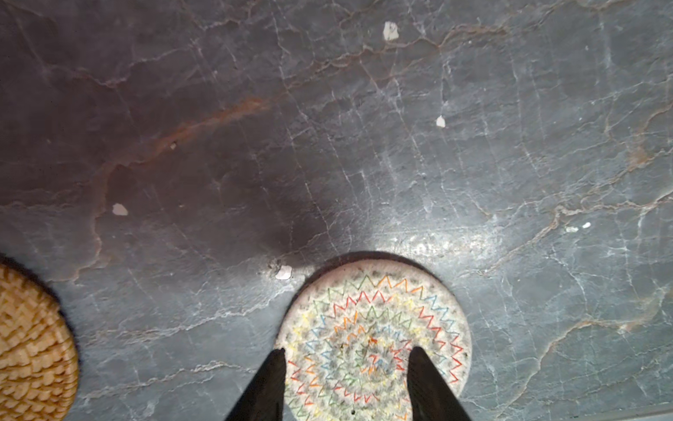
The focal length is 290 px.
Input: From the camera, how far is the point at (x=190, y=22)? In cm, please. A rough figure will do. Reply in plain English.
Output: Its depth is about 12 centimetres.
Input: Depth-wise, which is further back, the point at (x=656, y=257) or the point at (x=393, y=45)? Reply in plain English.
Output: Probably the point at (x=656, y=257).
Input: Find which of the point at (x=330, y=350) and the point at (x=440, y=4) lies farther from the camera. Reply in plain English.
Output: The more distant is the point at (x=330, y=350).
